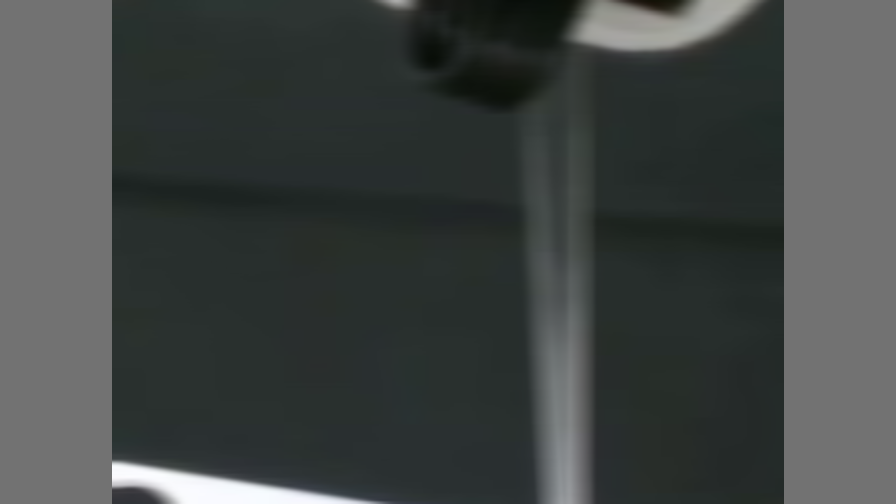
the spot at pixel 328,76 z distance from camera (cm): 63.4
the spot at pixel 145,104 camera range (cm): 62.8
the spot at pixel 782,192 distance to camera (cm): 56.0
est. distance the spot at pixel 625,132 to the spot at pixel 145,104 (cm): 22.6
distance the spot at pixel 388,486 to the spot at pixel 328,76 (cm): 23.9
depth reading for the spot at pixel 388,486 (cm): 46.9
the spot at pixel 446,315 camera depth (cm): 52.3
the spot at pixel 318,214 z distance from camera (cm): 56.9
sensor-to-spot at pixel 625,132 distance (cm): 59.3
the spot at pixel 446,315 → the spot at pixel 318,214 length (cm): 8.3
